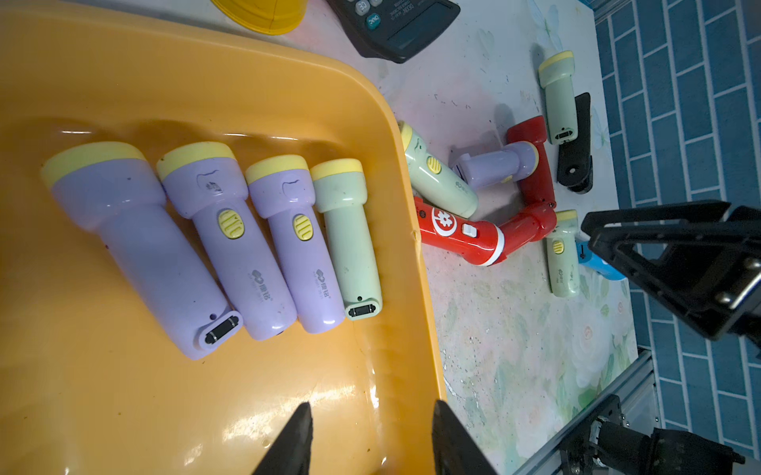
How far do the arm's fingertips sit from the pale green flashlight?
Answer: 133 mm
